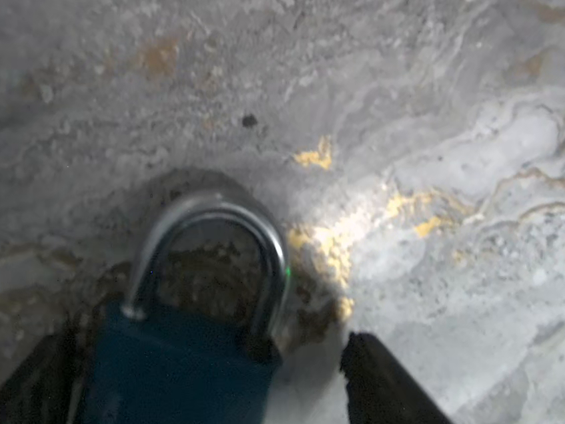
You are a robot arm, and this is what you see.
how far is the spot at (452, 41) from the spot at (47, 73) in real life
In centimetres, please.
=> About 8.7 centimetres
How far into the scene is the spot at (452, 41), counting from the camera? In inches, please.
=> About 3.9 inches
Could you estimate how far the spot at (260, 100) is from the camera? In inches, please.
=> About 3.7 inches
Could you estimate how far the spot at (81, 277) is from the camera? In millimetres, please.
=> About 95 millimetres
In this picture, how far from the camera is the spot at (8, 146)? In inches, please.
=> About 3.3 inches
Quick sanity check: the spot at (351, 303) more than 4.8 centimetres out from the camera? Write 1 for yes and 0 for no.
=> 1
